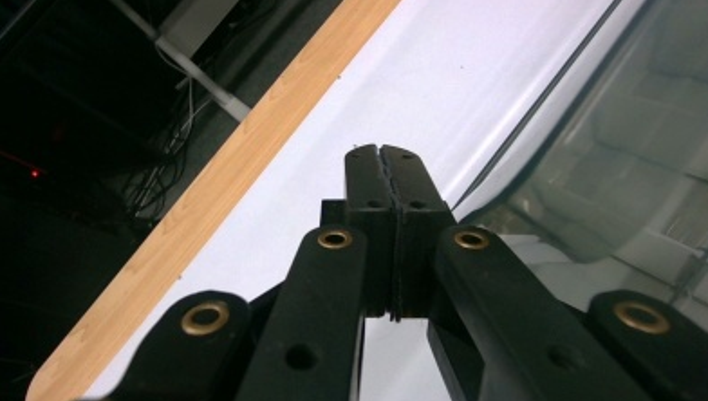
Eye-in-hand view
Question: the depth at the surface at column 111, row 273?
1) 1.21 meters 2) 2.55 meters
Answer: 1) 1.21 meters

Question: Give me the range from the camera to the surface at column 38, row 149.
1) 0.21 meters 2) 0.77 meters 3) 1.49 meters 4) 0.40 meters
Answer: 3) 1.49 meters

Question: the depth at the surface at column 488, row 147?
1) 0.32 meters 2) 0.23 meters
Answer: 2) 0.23 meters

Question: Is the surface at column 571, row 26 more than 0.1 meters from where the picture was taken?
1) Yes 2) No
Answer: 1) Yes

